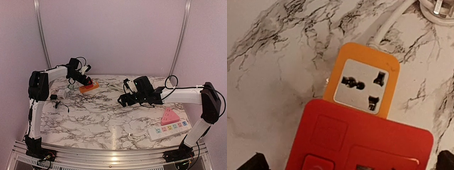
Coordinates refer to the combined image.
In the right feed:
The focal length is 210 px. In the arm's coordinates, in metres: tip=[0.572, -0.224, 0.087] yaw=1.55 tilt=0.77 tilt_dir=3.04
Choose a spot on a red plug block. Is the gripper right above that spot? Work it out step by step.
Red plug block: at (359, 146)
Going straight down, the gripper lands at: (352, 166)
Offset right in the picture ≈ 0.002 m
Offset up in the picture ≈ 0.012 m
Picture right, in the arm's axes = (cos(yaw), sin(yaw)) = (cos(1.55), sin(1.55)) = (0.021, 1.000)
Picture up, in the arm's axes = (-sin(yaw), cos(yaw)) = (-1.000, 0.021)
Move = offset right * picture right + offset up * picture up = 0.002 * (0.021, 1.000) + 0.012 * (-1.000, 0.021) = (-0.012, 0.002) m
New position = tip + move = (0.572, -0.224) + (-0.012, 0.002) = (0.560, -0.222) m
Length of the move = sqrt((-0.012)^2 + 0.002^2) = 0.012 m
Lined up (within 0.02 m)? 0.012 < 0.02, so yes
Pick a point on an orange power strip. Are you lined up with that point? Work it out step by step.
Orange power strip: at (364, 55)
Going straight down, the gripper lands at: (352, 166)
Offset right in the picture ≈ 0.013 m
Offset up in the picture ≈ 0.072 m
Picture right, in the arm's axes = (cos(yaw), sin(yaw)) = (cos(1.55), sin(1.55)) = (0.021, 1.000)
Picture up, in the arm's axes = (-sin(yaw), cos(yaw)) = (-1.000, 0.021)
Move = offset right * picture right + offset up * picture up = 0.013 * (0.021, 1.000) + 0.072 * (-1.000, 0.021) = (-0.072, 0.015) m
New position = tip + move = (0.572, -0.224) + (-0.072, 0.015) = (0.500, -0.209) m
Length of the move = sqrt((-0.072)^2 + 0.015^2) = 0.074 m
Lined up (within 0.02 m)? 0.074 >= 0.02, so no
